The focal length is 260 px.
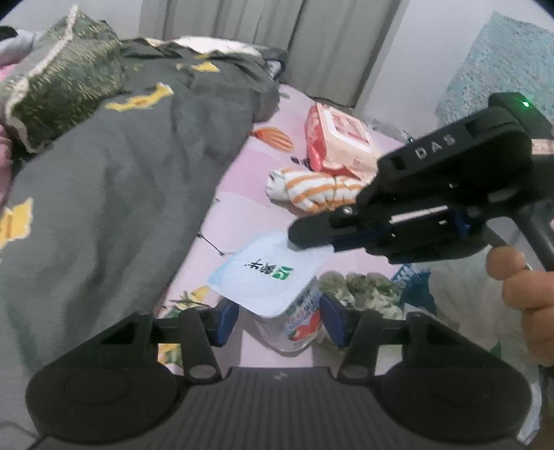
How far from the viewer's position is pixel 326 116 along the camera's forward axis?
381mm

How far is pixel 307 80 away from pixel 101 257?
2.319 m

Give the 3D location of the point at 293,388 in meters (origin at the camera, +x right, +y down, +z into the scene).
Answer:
(0.003, 0.037, 0.054)

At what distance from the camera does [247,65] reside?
411mm

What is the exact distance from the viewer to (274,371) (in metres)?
0.060

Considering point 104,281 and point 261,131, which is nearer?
point 104,281

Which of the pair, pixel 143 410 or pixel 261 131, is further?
pixel 261 131

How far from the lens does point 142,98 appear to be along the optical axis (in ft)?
0.772

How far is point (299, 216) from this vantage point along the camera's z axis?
285 mm

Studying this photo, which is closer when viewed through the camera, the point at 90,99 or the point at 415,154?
the point at 415,154

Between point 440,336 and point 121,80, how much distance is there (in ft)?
1.818

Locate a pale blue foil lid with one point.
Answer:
[274,277]

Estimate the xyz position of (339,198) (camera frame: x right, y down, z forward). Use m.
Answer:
(0.066, -0.040, 0.279)

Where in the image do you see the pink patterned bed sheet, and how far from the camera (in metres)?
(242, 194), 0.274 metres

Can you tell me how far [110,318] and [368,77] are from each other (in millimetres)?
2370

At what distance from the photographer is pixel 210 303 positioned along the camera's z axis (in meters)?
0.186

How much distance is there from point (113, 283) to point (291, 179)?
0.660ft

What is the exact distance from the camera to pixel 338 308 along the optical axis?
11.2 centimetres

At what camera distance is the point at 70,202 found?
0.462ft
